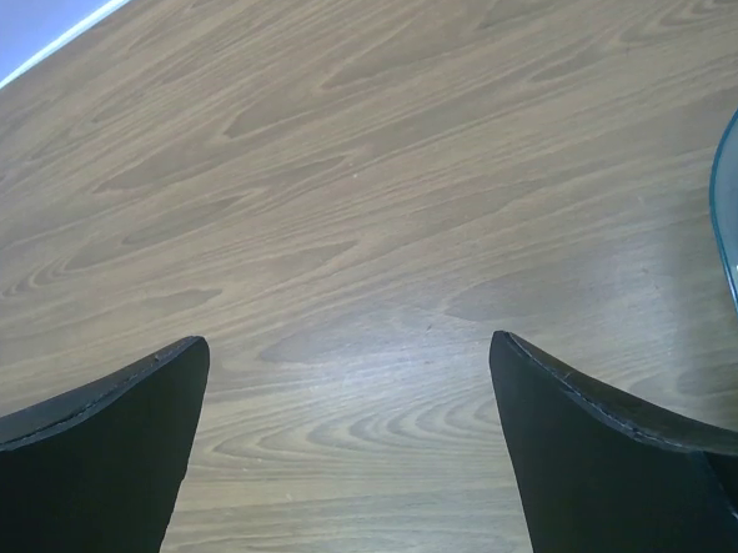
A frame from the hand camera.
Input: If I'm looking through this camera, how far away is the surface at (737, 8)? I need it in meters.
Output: 0.289 m
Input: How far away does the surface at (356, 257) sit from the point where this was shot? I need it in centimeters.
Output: 36.9 cm
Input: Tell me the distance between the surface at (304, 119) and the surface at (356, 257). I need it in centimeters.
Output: 13.8 cm
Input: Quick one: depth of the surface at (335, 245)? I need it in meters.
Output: 0.380 m
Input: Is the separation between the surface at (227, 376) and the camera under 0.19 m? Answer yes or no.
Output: no
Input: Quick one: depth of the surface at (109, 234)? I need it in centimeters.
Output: 51.0 cm
